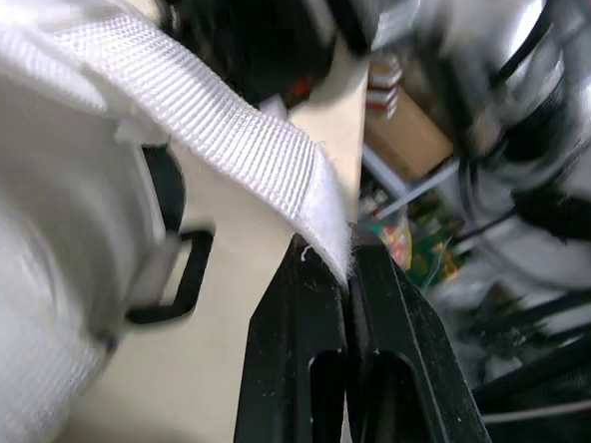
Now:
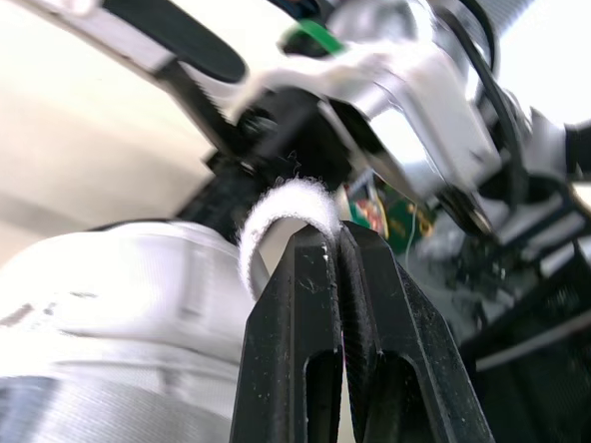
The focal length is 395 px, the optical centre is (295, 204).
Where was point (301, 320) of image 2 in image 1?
on the gripper
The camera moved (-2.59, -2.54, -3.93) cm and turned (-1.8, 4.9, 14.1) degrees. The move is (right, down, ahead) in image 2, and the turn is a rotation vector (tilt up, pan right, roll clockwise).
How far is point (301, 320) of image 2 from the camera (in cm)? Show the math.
In image 1: it moves with the camera, so can't triangulate
Estimated depth ≈ 6.1 cm
